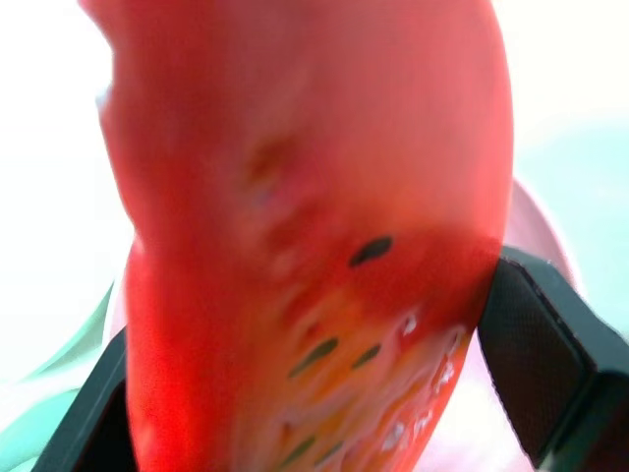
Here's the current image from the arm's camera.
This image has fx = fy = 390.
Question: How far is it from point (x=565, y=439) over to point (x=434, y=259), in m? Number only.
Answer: 0.04

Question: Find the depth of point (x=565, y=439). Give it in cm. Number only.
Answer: 6

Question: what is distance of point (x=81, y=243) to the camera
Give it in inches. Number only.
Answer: 9

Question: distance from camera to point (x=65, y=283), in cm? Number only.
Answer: 23

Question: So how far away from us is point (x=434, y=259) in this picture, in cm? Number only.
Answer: 7

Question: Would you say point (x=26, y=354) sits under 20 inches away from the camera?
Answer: Yes

